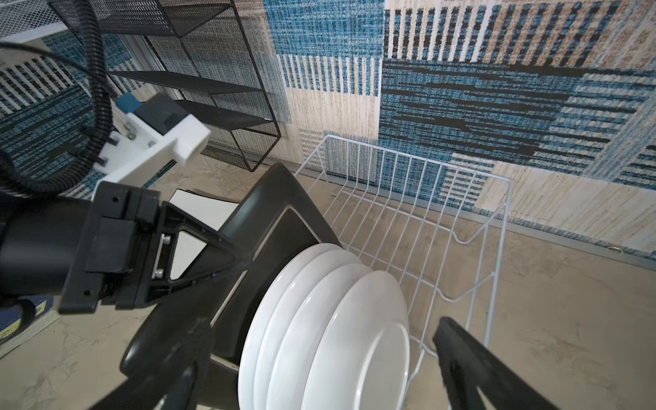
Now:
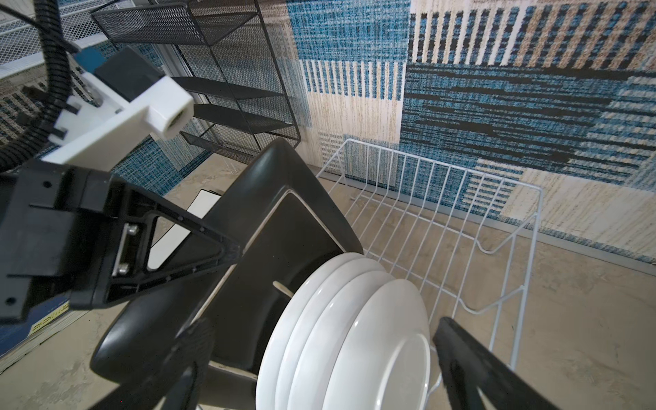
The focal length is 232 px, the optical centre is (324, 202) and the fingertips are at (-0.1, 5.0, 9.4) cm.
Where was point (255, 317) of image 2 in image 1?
[238, 310]
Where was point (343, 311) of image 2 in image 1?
[321, 304]
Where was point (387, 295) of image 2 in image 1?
[365, 286]
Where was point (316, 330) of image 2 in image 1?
[293, 326]
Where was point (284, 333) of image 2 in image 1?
[262, 330]
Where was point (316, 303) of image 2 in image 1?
[291, 298]
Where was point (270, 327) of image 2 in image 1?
[249, 320]
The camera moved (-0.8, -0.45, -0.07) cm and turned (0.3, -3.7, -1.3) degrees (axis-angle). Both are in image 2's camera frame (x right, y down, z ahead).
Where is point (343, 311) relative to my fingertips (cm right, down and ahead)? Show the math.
Same point in image 1: (321, 304)
Lens distortion: small
Without the rotation = (321, 304) rotated by (-0.3, 3.7, 1.3) degrees = (334, 306)
Shift in x = 334 − 343 = -9 px, too small to triangulate
Estimated depth ≈ 20.6 cm
Right of the camera ≈ 1.7 cm
Down from the camera ≈ 9.1 cm
From the fingertips = (right, down, depth) − fingertips = (1.7, 9.1, 20.6) − (-0.1, 5.0, 9.4) = (1.8, 4.1, 11.2) cm
If I closed now, would that point be between the fingertips? no
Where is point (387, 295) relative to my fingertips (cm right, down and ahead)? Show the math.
Same point in image 1: (365, 286)
Lens distortion: small
Without the rotation = (365, 286) rotated by (-0.3, 3.7, 1.3) degrees = (379, 290)
Shift in x = 379 − 387 = -8 px, too small to triangulate
Estimated depth ≈ 22.2 cm
Right of the camera ≈ 6.0 cm
Down from the camera ≈ 8.4 cm
From the fingertips = (right, down, depth) − fingertips = (6.0, 8.4, 22.2) − (-0.1, 5.0, 9.4) = (6.1, 3.4, 12.8) cm
If I closed now, would that point be between the fingertips? no
